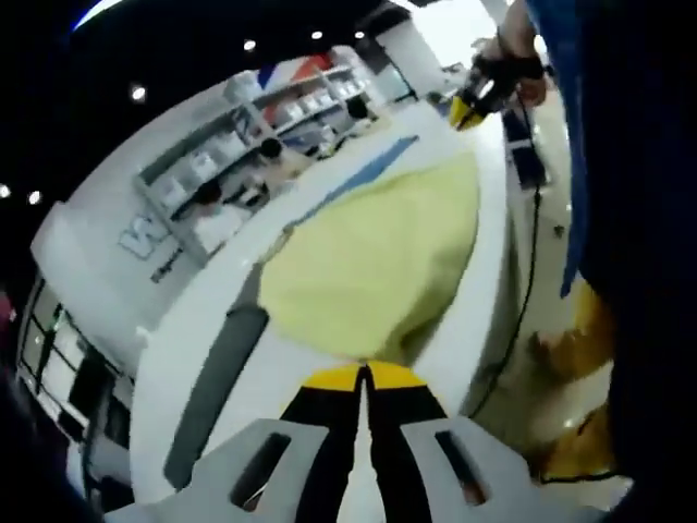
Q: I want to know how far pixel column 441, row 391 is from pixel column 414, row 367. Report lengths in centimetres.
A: That's roughly 2.5 centimetres.
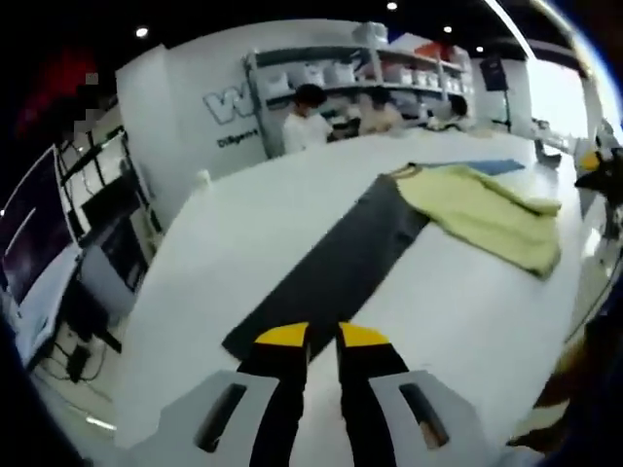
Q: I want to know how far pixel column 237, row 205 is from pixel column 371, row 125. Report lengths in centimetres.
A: That's roughly 189.8 centimetres.
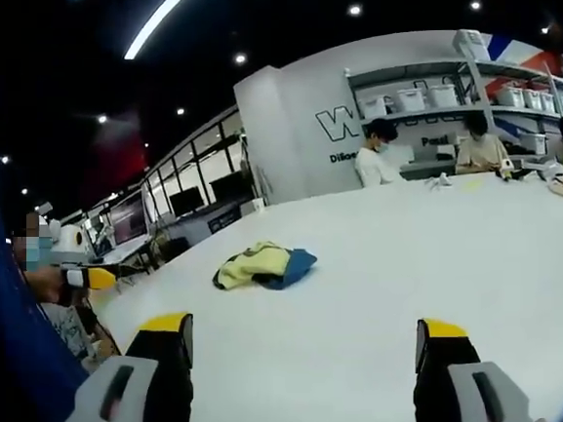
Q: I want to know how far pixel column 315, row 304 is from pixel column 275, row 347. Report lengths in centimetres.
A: That's roughly 8.1 centimetres.
